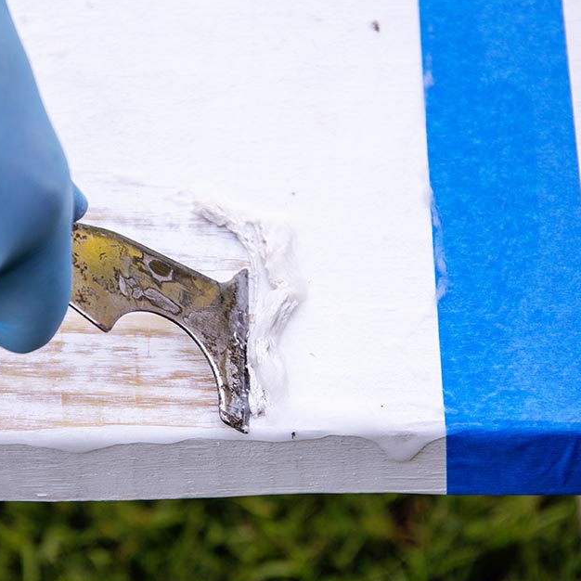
1. I'm checking: the putty knife at (167, 297) further than 100 cm from the camera? Yes or no?
no
2. I'm checking: the spot at pixel (17, 379) further than 72 cm from the camera? Yes or no?
no
3. I'm checking: the spot at pixel (277, 403) further than 20 cm from the camera? Yes or no?
yes
4. I'm checking: the spot at pixel (205, 370) further than 22 cm from the camera? Yes or no?
yes
5. I'm checking: the spot at pixel (157, 127) further than 36 cm from the camera? Yes or no?
yes
